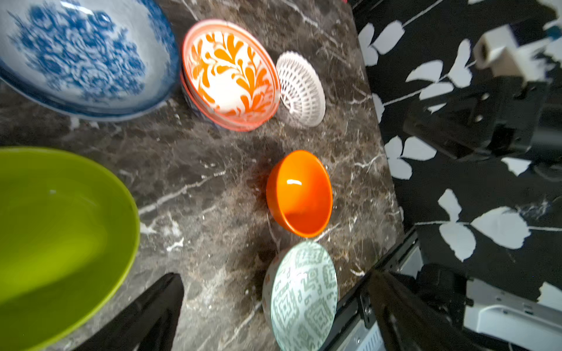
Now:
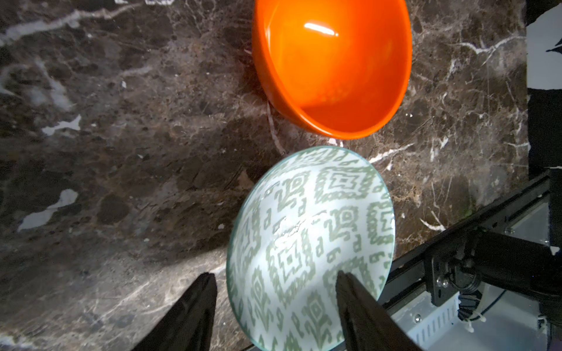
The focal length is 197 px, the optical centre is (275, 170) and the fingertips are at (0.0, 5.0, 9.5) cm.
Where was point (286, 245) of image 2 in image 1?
[282, 298]
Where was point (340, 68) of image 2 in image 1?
[302, 196]
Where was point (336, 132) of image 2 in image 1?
[305, 233]
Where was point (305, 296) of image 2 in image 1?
[296, 328]
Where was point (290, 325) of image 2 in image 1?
[294, 343]
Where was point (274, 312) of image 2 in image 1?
[285, 339]
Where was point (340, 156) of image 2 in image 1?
[308, 244]
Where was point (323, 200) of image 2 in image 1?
[299, 266]
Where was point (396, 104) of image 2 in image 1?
[329, 212]
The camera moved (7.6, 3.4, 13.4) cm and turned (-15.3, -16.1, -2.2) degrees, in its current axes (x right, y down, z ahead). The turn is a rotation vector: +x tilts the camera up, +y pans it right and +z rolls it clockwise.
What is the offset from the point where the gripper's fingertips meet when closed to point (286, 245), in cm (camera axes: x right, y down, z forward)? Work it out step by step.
Match in image 1: (282, 298)
Lens distortion: small
With the camera's turn undone = (282, 298) rotated by (15.3, 16.1, 2.2) degrees = (332, 238)
Disparity in x = 332 − 286 = 46 px
Pixels from centre = 332 − 275 = 57 px
Depth = (focal length × move right − pixels from centre × move ahead) / disparity = (197 × 7.6 − 57 × 13.4) / 46 = (1497.2 − 763.8) / 46 = 733.4 / 46 = 15.9 cm
Right of the camera ≈ 0.9 cm
Down from the camera ≈ 5.7 cm
Offset = (right, down, depth) − fingertips = (0.9, 5.7, 15.9) − (0.0, 5.0, 9.5) = (0.9, 0.7, 6.4) cm
Between the fingers? no
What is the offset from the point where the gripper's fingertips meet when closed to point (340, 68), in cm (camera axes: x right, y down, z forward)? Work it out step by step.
Match in image 1: (302, 196)
Lens distortion: small, but non-square pixels can throw off triangulation
Estimated depth ≈ 16.1 cm
Right of the camera ≈ 5.3 cm
Down from the camera ≈ -7.8 cm
Offset = (right, down, depth) − fingertips = (5.3, -7.8, 16.1) − (0.0, 5.0, 9.5) = (5.3, -12.8, 6.6) cm
Between the fingers? no
